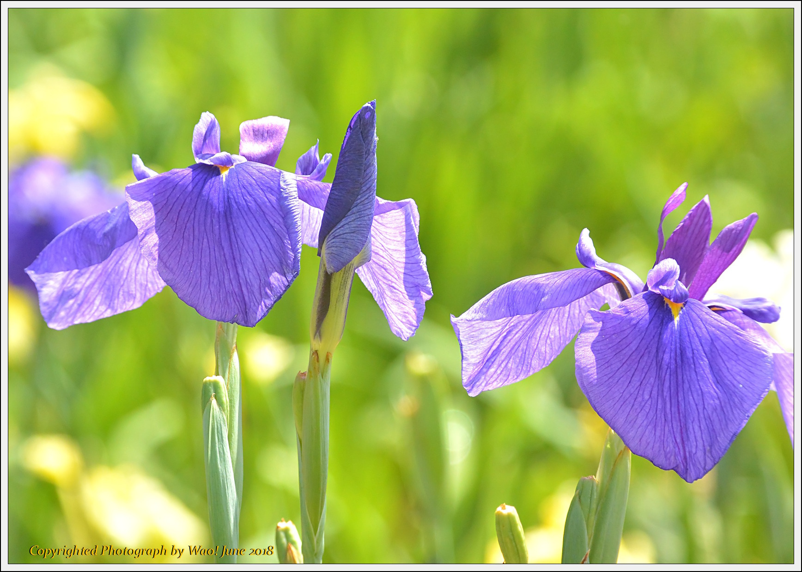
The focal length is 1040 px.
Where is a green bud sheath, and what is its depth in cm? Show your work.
Location: (219, 467)
Edge pixels: (211, 377), (227, 562)
Apparent size = sqrt((227 - 211)^2 + (562 - 377)^2) = 186 px
Physical size: about 6.7 cm
Distance from the camera = focal length * physical size / apparent size = 1040 * 6.7 / 186 = 37.5 cm
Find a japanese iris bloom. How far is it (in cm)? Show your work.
Location: (641, 343)
Edge pixels: (452, 316), (791, 367)
Apparent size = sqrt((791 - 452)^2 + (367 - 316)^2) = 343 px
Physical size: about 11.6 cm
Distance from the camera = focal length * physical size / apparent size = 1040 * 11.6 / 343 = 35.2 cm
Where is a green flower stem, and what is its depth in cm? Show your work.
Location: (319, 403)
Edge pixels: (305, 562), (324, 249)
Apparent size = sqrt((324 - 305)^2 + (562 - 249)^2) = 314 px
Physical size: about 11.3 cm
Distance from the camera = focal length * physical size / apparent size = 1040 * 11.3 / 314 = 37.4 cm
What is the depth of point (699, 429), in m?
0.336
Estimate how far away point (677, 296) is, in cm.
35.2
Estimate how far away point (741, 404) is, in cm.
33.7
